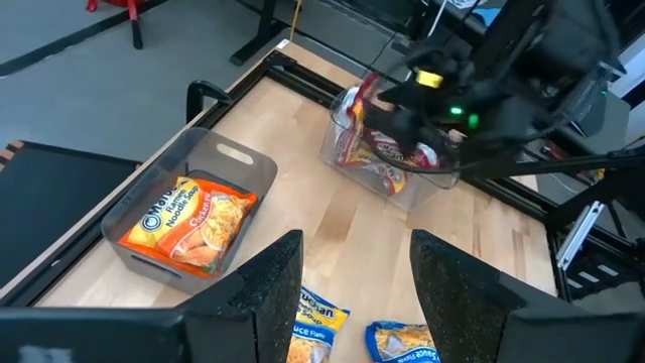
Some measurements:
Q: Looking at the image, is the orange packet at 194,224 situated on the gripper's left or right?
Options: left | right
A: left
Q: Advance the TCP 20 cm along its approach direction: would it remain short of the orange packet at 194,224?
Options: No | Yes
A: Yes
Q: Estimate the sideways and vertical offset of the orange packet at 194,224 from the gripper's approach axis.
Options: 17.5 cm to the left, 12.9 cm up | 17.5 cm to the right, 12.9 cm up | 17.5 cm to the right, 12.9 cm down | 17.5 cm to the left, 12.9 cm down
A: 17.5 cm to the left, 12.9 cm down
